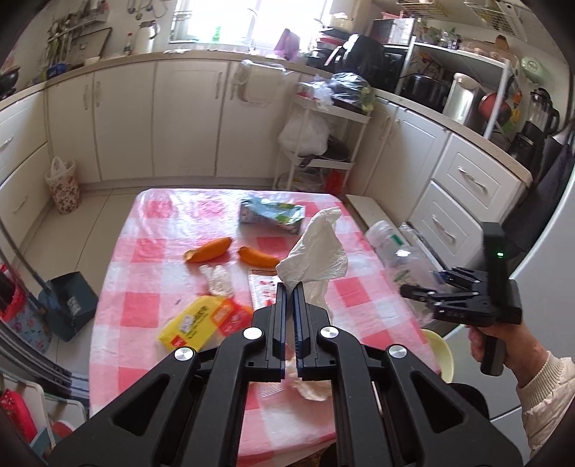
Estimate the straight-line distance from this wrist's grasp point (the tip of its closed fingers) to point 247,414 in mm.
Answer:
177

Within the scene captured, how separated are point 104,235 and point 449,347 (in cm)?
146.7

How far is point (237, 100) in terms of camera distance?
3.099 feet

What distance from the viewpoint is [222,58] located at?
2.542ft

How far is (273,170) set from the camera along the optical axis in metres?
1.263

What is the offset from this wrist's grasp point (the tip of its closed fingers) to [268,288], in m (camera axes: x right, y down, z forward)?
(-0.024, 0.046, 0.184)

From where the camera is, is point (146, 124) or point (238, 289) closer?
point (238, 289)

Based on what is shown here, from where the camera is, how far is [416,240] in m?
0.793

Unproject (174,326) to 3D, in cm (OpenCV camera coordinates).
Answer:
(-12.7, 10.7, 21.4)

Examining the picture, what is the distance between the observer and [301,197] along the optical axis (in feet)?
1.788

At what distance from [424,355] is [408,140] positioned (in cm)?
87.6

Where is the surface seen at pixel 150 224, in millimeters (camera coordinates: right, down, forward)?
(-255, -16, 362)

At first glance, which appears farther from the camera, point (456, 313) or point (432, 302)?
point (432, 302)

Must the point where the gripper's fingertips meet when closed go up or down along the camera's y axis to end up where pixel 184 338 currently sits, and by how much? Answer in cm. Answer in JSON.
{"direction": "down", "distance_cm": 8.4}

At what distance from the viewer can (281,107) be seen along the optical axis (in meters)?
1.019

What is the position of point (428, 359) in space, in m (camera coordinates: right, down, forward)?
(0.233, 0.207, 0.261)

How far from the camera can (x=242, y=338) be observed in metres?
0.074

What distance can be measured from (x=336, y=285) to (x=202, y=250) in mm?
226

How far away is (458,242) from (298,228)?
2.083ft

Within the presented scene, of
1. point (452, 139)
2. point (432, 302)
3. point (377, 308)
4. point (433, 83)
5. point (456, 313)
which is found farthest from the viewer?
point (433, 83)

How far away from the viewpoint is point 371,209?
0.951 meters

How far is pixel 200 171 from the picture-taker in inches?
45.79

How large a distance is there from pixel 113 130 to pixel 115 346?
3.800ft

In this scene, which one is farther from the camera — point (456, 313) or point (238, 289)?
point (238, 289)

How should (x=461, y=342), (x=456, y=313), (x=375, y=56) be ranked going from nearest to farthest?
(x=456, y=313), (x=461, y=342), (x=375, y=56)

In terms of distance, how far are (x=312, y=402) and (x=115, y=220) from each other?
3.795ft

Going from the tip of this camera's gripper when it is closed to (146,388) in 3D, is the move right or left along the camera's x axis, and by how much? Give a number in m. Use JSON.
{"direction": "left", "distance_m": 0.042}
